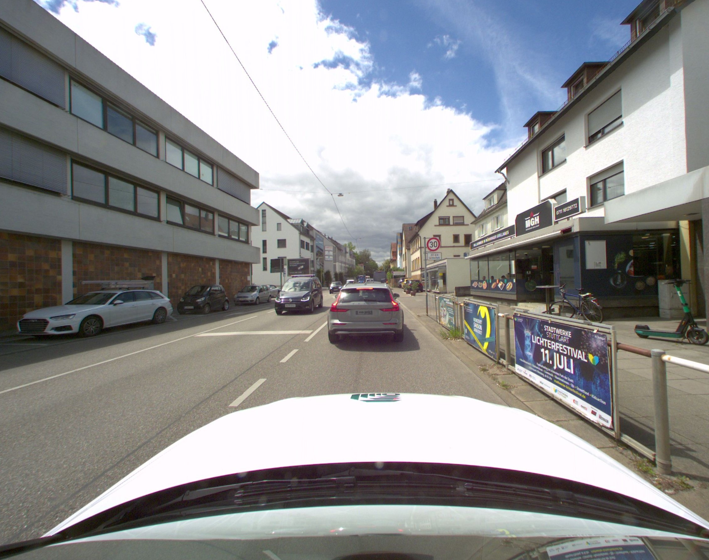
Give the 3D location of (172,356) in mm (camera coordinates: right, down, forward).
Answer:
(-3824, 1605, 6635)

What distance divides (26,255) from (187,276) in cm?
885

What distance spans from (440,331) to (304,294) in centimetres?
839

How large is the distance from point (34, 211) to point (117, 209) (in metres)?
4.28

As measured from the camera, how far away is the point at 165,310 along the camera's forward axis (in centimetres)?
1328

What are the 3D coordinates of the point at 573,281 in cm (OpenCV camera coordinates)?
(704, 6, 930)

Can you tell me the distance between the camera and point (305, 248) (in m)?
59.7

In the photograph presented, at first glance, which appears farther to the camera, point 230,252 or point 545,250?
point 230,252

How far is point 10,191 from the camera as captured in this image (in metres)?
11.3

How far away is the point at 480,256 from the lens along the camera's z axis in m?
17.3

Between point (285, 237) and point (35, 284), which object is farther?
point (285, 237)

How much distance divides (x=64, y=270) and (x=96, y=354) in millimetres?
8793

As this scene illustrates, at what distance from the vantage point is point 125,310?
1130 centimetres

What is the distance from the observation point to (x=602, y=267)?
28.9ft

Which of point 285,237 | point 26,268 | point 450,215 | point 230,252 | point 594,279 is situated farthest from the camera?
point 285,237

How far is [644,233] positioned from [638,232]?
0.72 feet

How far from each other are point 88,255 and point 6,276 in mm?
2988

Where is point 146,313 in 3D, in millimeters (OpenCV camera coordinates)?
(-7977, 1263, 12166)

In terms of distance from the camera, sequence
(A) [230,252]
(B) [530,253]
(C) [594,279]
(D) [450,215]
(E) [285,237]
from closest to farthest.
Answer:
1. (C) [594,279]
2. (B) [530,253]
3. (A) [230,252]
4. (D) [450,215]
5. (E) [285,237]

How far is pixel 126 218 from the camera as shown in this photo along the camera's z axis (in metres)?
15.7

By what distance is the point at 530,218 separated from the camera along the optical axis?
11737 millimetres

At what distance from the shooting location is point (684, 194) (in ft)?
20.3
